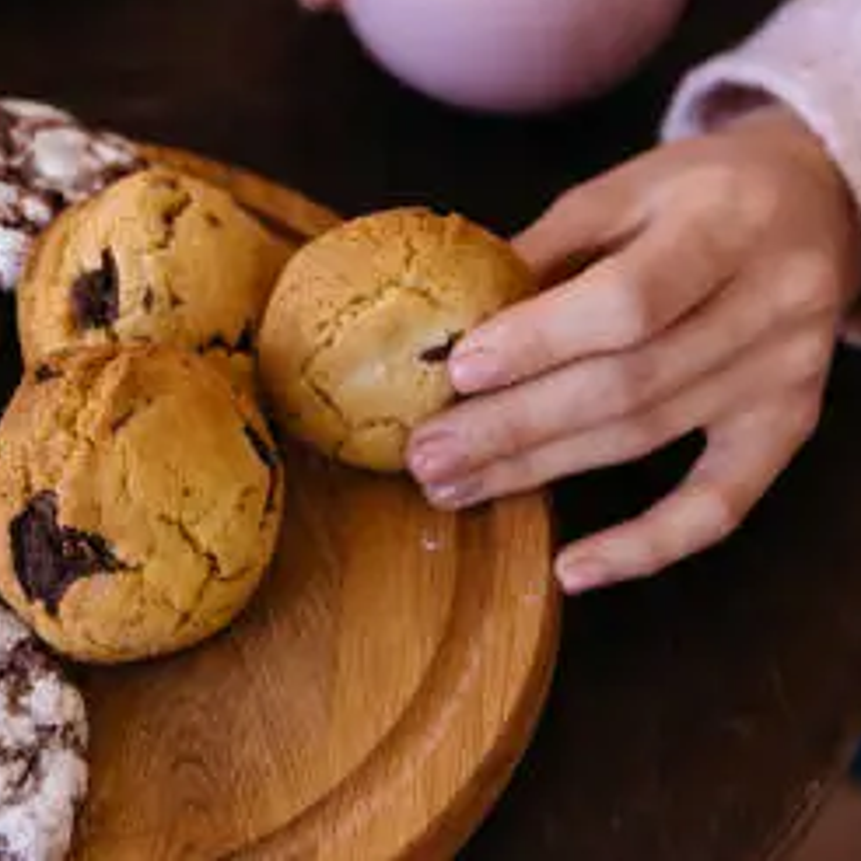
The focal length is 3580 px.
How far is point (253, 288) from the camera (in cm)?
72.6
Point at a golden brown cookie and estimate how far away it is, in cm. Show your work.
Pixel: (127, 502)
Edges: (64, 652), (194, 355)
Apparent size = sqrt((194 - 64)**2 + (652 - 355)**2) = 324 px
Real size ~ 6.1 cm
Distance from the camera = focal length * real size / apparent size = 3580 * 6.1 / 324 = 67.4 cm
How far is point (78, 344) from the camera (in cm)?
70.4
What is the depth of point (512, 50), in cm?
78.3
